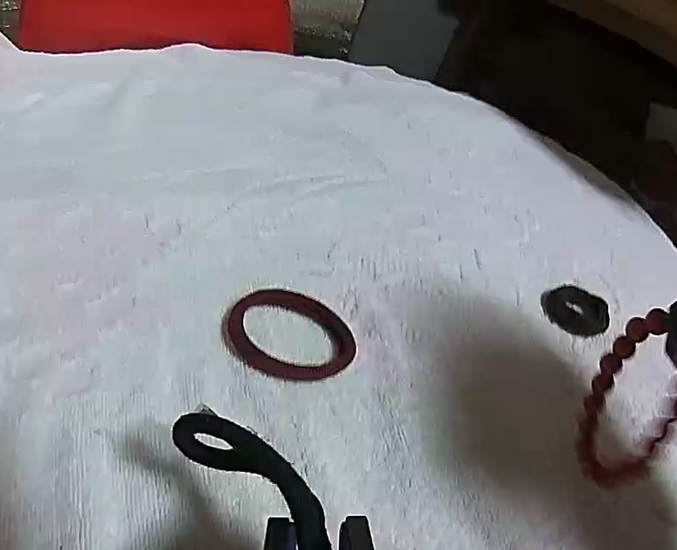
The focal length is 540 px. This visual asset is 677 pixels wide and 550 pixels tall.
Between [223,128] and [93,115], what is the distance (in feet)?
0.335

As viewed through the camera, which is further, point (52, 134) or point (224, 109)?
point (224, 109)

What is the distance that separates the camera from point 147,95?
1.383ft

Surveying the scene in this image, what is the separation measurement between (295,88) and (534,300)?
32.5 centimetres

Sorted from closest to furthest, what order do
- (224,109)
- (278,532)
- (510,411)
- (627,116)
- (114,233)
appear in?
(278,532), (510,411), (114,233), (224,109), (627,116)

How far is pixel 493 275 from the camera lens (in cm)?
31.6

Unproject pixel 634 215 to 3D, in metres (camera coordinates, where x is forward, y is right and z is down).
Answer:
(0.541, 0.333, -0.083)

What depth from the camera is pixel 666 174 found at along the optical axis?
0.772m

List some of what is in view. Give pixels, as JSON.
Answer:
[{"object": "small black ring", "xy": [575, 309]}, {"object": "dark red bangle", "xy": [291, 347]}]

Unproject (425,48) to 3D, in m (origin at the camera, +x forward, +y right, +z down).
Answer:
(1.091, 0.190, -0.505)

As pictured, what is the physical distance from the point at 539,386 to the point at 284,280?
0.134m

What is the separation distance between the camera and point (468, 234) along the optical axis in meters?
0.349

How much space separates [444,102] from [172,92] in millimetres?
328

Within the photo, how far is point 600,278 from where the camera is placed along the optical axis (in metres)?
0.371

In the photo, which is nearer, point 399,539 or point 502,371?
point 399,539

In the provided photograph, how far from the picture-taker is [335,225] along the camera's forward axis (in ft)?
0.999

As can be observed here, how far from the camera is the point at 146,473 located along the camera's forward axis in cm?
15.8

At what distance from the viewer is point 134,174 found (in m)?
0.305
